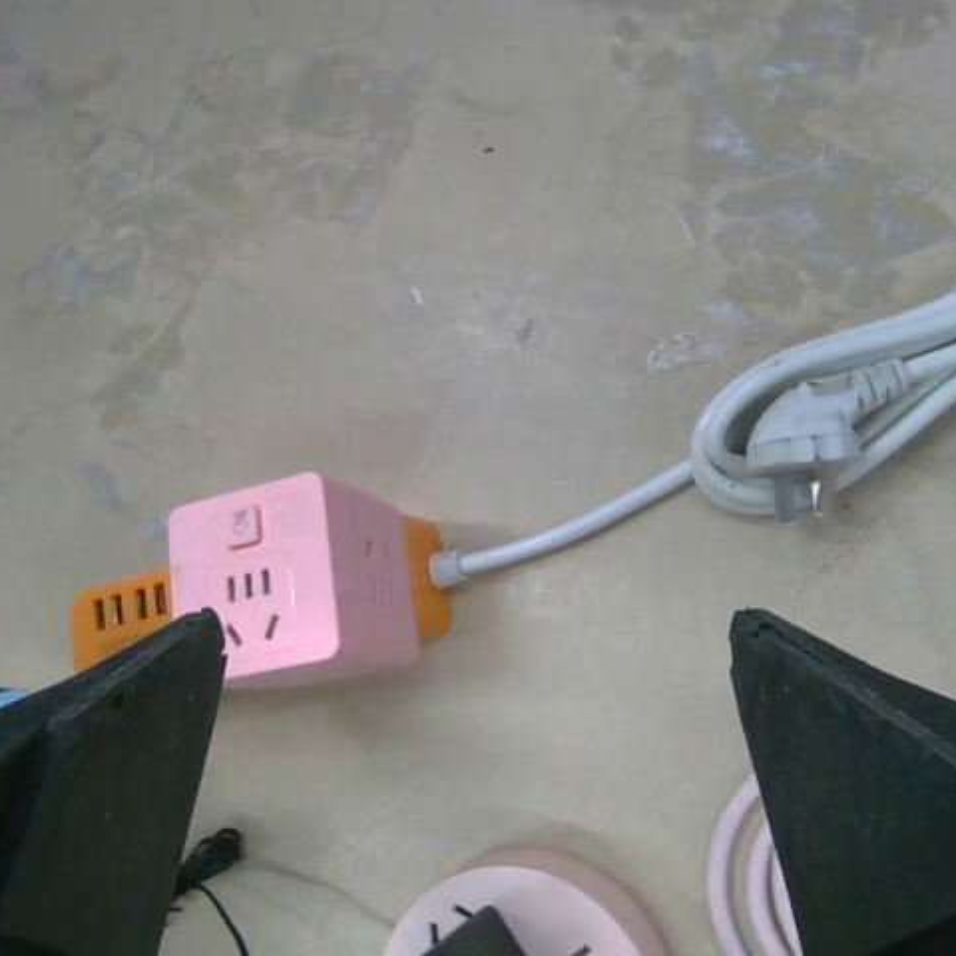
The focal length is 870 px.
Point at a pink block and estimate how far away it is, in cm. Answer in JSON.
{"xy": [287, 548], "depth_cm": 26.5}
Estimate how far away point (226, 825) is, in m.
0.357
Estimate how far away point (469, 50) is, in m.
0.387
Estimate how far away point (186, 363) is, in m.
0.408
